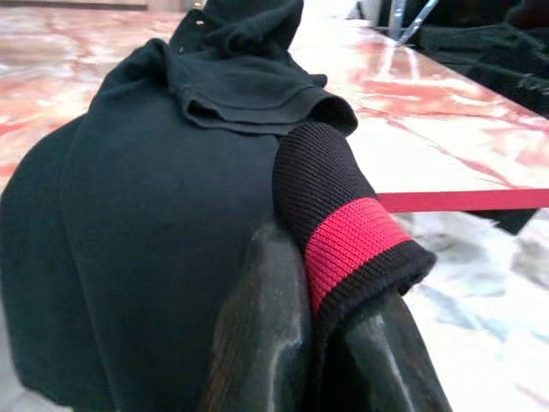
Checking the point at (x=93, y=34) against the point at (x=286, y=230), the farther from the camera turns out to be the point at (x=93, y=34).
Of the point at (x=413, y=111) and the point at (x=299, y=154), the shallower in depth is the point at (x=299, y=154).
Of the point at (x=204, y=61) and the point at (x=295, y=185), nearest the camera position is the point at (x=295, y=185).
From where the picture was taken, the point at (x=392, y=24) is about 86.2 cm away.
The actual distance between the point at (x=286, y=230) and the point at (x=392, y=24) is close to 95.4 cm.
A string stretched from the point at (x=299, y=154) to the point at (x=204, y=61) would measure 31.4 cm.
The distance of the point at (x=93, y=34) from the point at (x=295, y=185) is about 73.2 cm.
